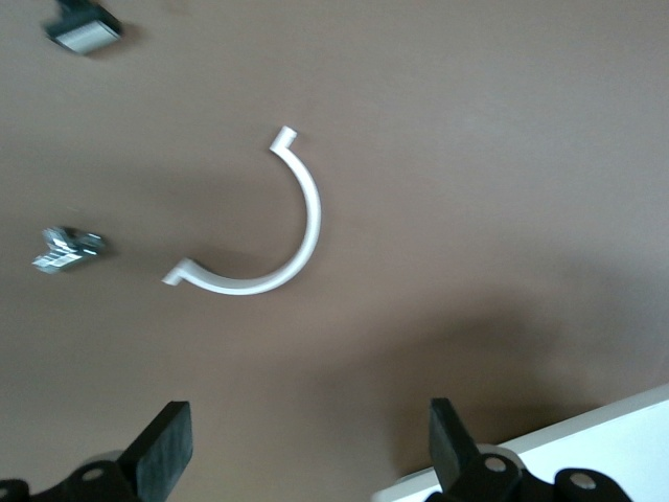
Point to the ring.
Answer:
(314, 213)

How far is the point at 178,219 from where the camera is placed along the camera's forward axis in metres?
0.404

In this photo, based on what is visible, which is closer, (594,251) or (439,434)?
(439,434)

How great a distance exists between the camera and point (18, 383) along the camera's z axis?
447 millimetres

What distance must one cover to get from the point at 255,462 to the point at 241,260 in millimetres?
256

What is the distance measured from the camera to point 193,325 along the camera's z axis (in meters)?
0.437

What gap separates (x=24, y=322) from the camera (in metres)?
0.428

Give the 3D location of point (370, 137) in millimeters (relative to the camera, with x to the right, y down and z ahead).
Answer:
(32, -114, 391)

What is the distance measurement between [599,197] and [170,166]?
434 mm

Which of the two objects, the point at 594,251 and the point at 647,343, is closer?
the point at 594,251

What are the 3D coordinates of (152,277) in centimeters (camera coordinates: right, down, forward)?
(-19.3, 2.3, 42.0)

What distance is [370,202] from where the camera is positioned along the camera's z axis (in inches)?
16.09

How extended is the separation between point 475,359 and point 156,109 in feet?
1.391

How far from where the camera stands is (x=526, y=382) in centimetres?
47.4

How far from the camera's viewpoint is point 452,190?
409 mm

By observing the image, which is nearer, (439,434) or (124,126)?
(439,434)

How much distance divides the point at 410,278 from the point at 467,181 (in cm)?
11.6

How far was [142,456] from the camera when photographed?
11.4cm
